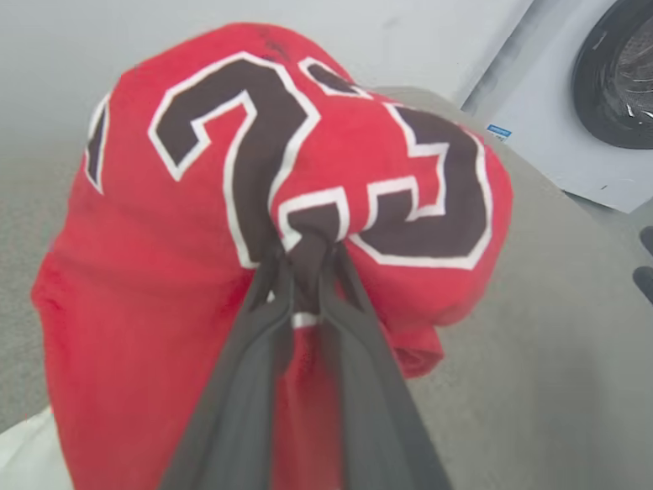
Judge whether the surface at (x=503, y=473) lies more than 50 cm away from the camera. No.
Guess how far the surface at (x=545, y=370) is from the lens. 35.6 cm.
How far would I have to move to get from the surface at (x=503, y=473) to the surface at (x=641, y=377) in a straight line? 21.9 cm.
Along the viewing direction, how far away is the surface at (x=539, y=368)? 35.4 cm.
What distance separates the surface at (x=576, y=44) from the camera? 99.9 cm.
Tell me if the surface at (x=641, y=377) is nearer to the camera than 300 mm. No.
